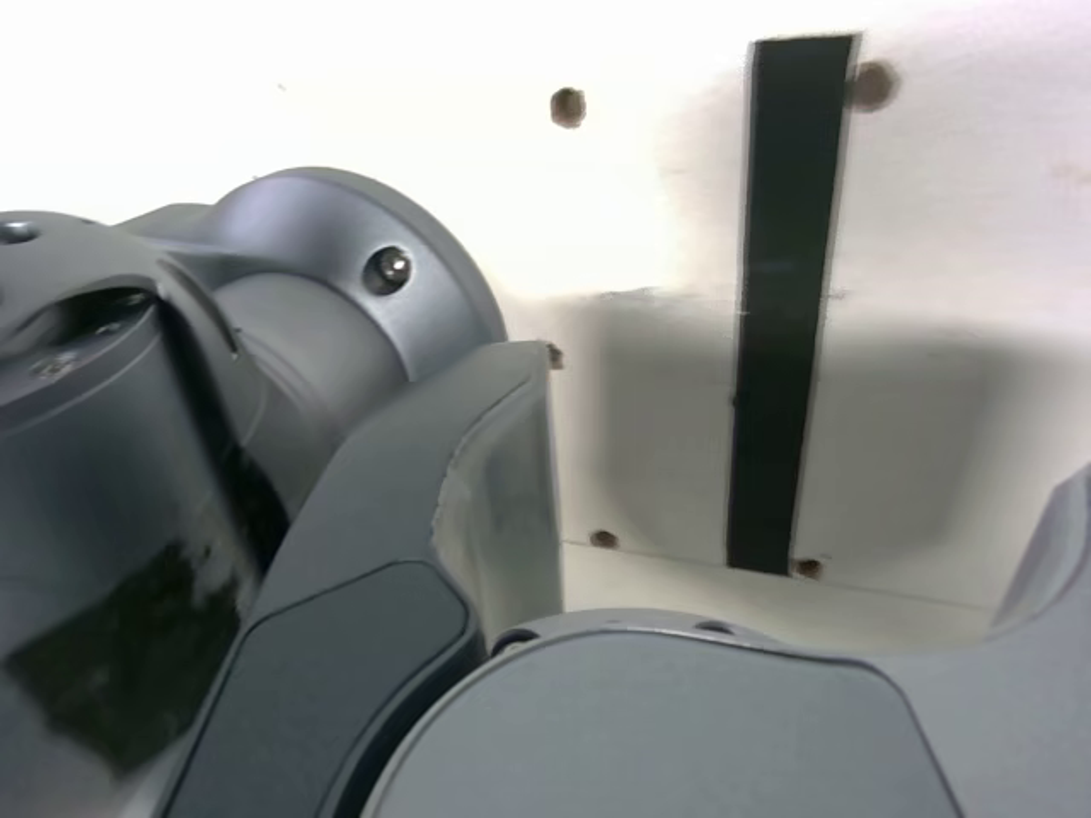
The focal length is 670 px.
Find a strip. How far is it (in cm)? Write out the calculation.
Location: (785, 290)
Edge pixels: (739, 295), (824, 306)
Apparent size = sqrt((824 - 739)^2 + (306 - 295)^2) = 86 px
True size: about 2.0 cm
Depth = focal length * true size / apparent size = 670 * 2.0 / 86 = 15.6 cm
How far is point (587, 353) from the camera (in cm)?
18.8
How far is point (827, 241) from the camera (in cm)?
15.2
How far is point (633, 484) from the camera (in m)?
0.209
